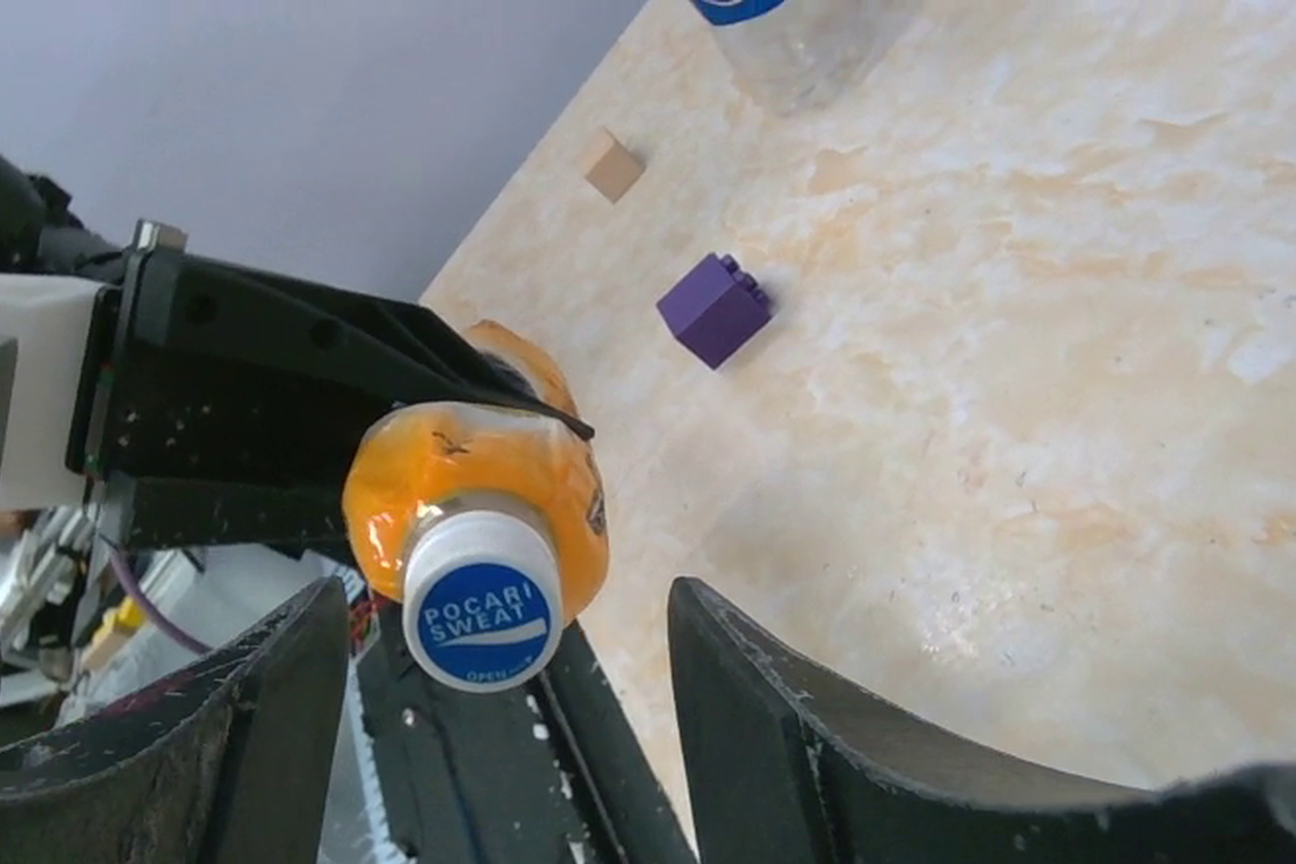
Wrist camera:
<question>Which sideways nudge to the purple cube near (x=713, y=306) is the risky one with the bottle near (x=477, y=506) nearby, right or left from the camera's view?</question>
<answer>Left</answer>
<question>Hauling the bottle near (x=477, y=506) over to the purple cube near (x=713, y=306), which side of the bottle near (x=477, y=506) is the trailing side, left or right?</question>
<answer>Left</answer>
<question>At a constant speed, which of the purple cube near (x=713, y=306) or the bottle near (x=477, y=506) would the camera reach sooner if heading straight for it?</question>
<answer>The bottle</answer>
